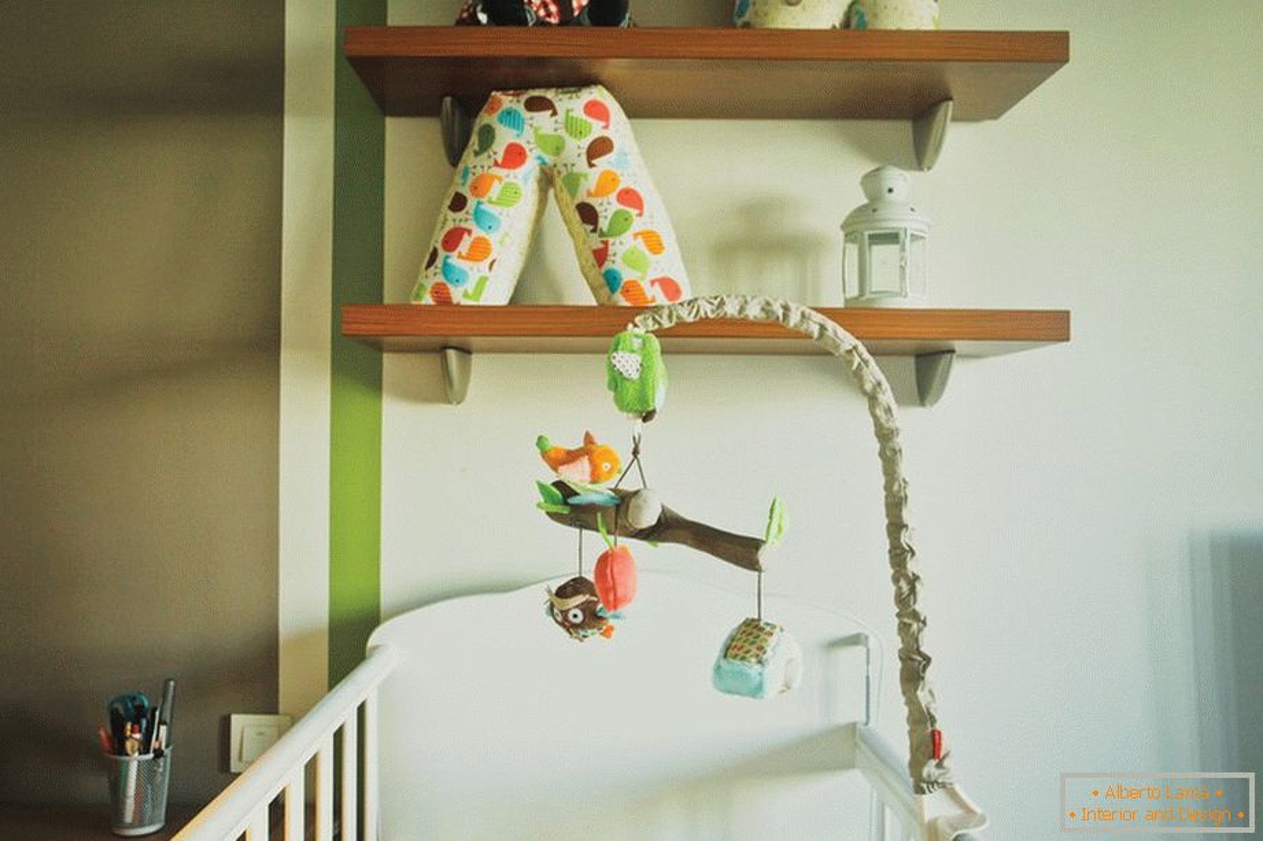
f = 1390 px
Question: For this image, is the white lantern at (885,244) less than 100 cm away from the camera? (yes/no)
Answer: No.

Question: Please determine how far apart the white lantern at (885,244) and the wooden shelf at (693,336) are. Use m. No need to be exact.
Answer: Approximately 0.36 m.

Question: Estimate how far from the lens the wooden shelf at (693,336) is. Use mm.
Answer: Approximately 1903 mm.

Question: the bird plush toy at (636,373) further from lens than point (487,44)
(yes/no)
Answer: No.

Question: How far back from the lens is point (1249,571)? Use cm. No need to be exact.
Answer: Approximately 217 cm.

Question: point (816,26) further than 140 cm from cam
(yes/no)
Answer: Yes.

